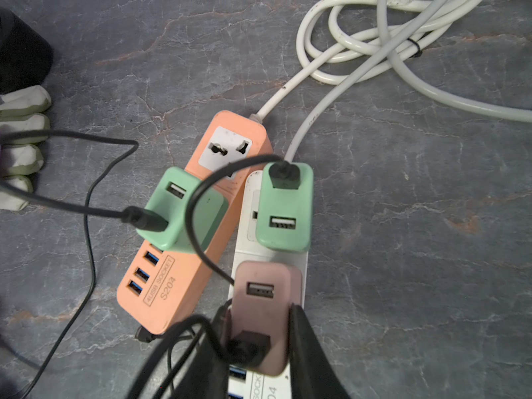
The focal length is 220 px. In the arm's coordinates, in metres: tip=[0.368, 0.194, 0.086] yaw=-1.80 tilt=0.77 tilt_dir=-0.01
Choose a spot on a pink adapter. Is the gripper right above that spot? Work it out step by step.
Pink adapter: pixel (262, 300)
Where the gripper would land: (258, 321)
Error right in the image ≈ 0.004 m
Error up in the image ≈ 0.010 m
Image right, in the arm's axes = (cos(yaw), sin(yaw)) = (cos(-1.80), sin(-1.80)) = (-0.227, -0.974)
Image up, in the arm's axes = (-sin(yaw), cos(yaw)) = (0.974, -0.227)
Move = error right · image right + error up · image up = 0.004 · (-0.227, -0.974) + 0.010 · (0.974, -0.227) = (0.009, -0.006) m
Goal = tip + move = (0.368, 0.194) + (0.009, -0.006) = (0.377, 0.188) m
Length of the move = √(0.009² + (-0.006)²) = 0.011 m
Lined up (within 0.02 m)? 0.011 < 0.02, so yes
